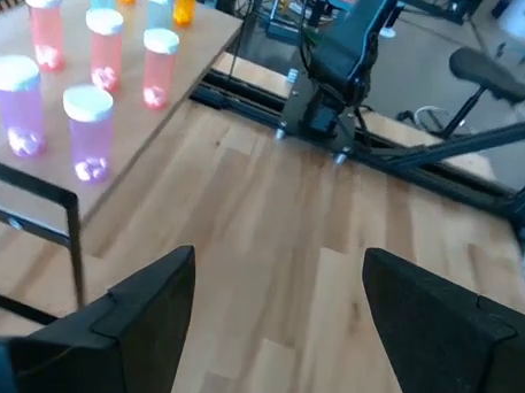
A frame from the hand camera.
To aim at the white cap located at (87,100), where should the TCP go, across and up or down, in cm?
10.8 centimetres to the left, 3.6 centimetres up

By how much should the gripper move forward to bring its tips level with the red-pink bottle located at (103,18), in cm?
22.3 centimetres

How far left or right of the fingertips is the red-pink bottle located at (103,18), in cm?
12.7 centimetres to the left

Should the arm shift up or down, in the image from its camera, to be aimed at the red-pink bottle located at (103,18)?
up

